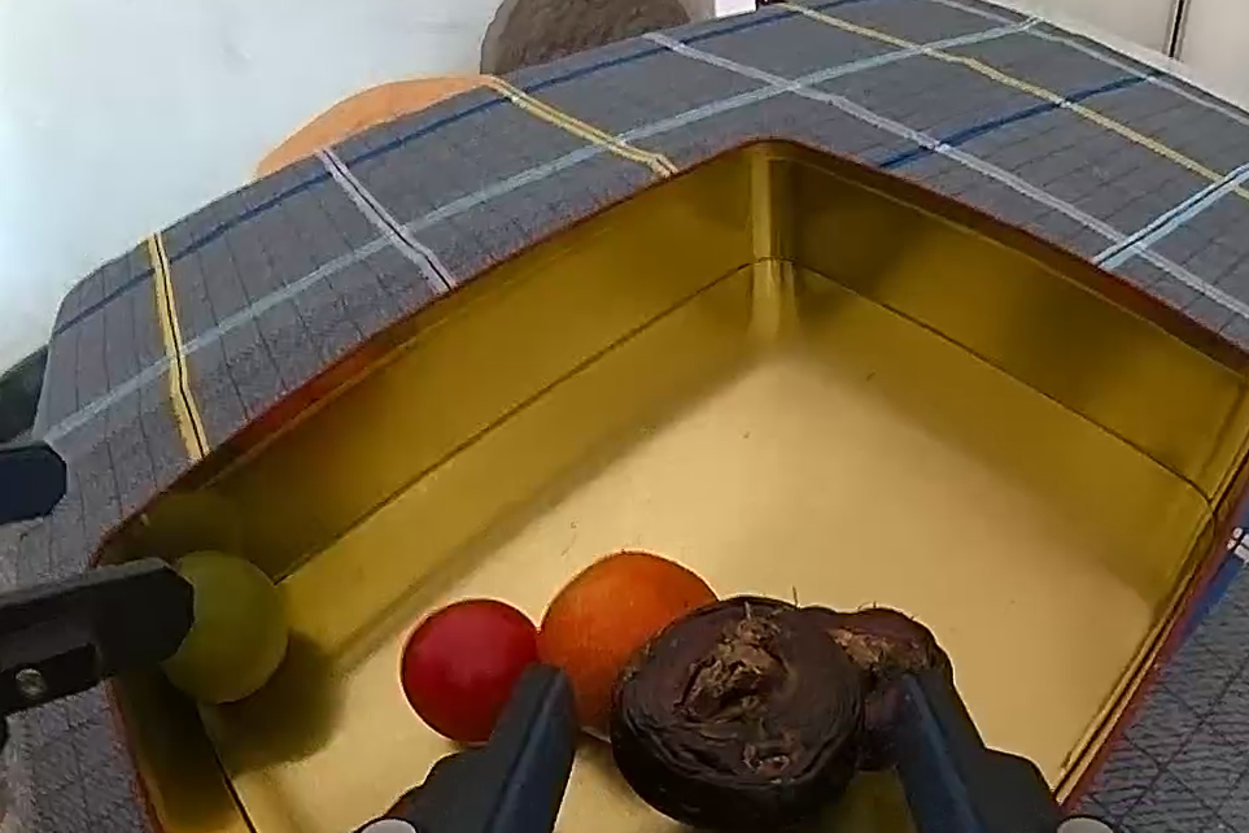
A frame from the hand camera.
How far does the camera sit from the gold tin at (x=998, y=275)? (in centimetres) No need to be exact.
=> 21
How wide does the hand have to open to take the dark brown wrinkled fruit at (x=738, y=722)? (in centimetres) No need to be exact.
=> 3
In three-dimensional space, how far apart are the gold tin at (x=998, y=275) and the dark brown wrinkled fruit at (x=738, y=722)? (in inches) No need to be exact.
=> 6
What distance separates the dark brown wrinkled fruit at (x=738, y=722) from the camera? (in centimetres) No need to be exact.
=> 10
